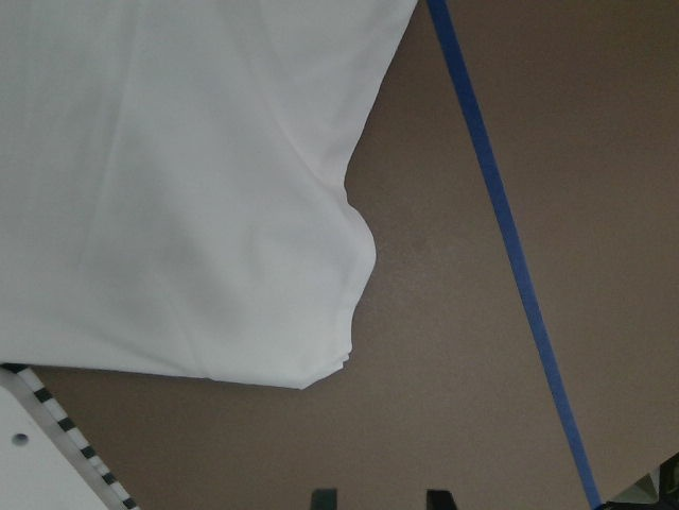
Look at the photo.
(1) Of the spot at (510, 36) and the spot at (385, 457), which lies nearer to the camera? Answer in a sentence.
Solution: Comparing how far the spot at (510, 36) and the spot at (385, 457) are from the camera, the nearer is the spot at (510, 36).
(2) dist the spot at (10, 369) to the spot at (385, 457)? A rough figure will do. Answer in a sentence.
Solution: The distance from the spot at (10, 369) to the spot at (385, 457) is 22 cm.
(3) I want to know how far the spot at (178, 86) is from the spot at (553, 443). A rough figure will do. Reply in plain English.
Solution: Straight-line distance, the spot at (178, 86) to the spot at (553, 443): 34 cm.
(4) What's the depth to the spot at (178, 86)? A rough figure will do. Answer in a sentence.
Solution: From the viewpoint of this photo, the spot at (178, 86) is 23 cm away.
